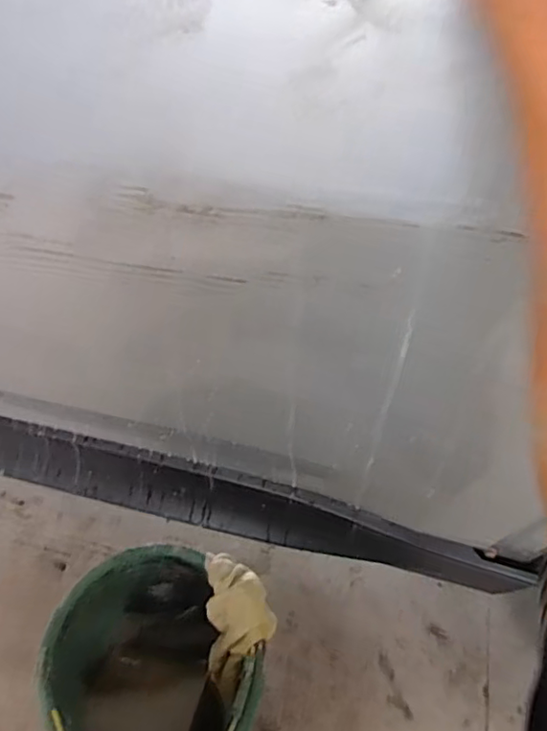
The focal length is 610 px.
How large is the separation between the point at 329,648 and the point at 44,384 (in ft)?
2.11

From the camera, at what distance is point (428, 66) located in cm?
34.7

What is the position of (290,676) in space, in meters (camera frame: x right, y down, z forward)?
(0.027, 0.492, 0.938)

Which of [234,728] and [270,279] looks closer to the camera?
[270,279]

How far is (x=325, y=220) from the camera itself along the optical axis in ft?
1.36

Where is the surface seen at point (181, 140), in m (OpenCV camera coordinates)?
(-0.061, -0.148, 0.407)

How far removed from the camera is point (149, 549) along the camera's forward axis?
848 mm

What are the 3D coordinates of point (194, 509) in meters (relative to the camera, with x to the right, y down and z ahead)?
(-0.098, 0.180, 0.746)

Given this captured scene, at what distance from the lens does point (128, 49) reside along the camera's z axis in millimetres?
383

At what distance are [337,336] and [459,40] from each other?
21.4 centimetres

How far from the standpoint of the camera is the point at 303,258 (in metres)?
0.44

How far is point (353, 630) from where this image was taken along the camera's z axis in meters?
1.00

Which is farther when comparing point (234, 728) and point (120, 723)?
point (120, 723)

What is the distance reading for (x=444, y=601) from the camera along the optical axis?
1022mm

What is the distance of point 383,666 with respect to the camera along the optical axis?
95.7 cm

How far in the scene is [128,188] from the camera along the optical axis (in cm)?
43.5

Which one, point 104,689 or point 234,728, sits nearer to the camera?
point 234,728

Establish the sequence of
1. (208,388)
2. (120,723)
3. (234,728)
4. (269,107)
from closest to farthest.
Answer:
(269,107) → (208,388) → (234,728) → (120,723)

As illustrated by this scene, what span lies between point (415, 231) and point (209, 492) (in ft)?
1.47

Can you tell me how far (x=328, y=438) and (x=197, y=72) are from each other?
0.34 metres

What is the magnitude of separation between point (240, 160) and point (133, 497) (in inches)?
19.23

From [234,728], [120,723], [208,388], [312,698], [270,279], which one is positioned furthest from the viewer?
[312,698]

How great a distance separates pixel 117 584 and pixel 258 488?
29.6 centimetres
